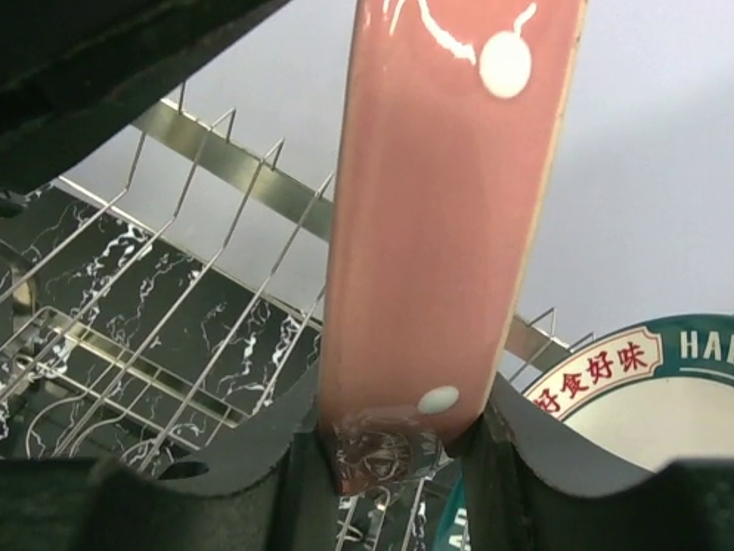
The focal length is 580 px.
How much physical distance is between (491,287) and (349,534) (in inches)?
1.50

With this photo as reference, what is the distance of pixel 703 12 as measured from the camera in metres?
0.421

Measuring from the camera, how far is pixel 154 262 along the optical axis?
0.702 metres

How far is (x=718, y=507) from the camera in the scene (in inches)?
1.21

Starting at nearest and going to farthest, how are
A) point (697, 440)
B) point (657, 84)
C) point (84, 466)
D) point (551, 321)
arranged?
point (84, 466) → point (697, 440) → point (657, 84) → point (551, 321)

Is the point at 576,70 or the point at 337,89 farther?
the point at 337,89

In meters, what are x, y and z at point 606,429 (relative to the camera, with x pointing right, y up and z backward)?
(0.119, -0.077, -0.279)

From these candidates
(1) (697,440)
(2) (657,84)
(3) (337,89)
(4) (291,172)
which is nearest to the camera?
(1) (697,440)

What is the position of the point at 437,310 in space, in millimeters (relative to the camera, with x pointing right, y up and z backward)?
(10, -5, -84)

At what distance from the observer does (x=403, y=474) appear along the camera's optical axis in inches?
4.10

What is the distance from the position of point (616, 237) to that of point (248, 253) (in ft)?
1.371

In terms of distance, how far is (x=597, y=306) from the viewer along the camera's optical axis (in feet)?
2.061

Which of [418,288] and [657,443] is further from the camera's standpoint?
[657,443]

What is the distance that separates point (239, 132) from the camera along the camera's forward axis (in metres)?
0.593

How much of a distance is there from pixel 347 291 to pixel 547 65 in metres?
0.040

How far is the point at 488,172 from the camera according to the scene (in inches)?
2.92

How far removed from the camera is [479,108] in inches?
2.79

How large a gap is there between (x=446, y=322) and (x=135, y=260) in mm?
654

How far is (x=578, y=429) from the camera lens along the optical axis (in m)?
0.291

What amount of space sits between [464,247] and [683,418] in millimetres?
219

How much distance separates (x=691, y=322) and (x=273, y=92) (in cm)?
42.3

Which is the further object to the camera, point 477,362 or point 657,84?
point 657,84

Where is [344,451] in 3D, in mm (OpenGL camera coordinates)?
(-3, -25, -82)
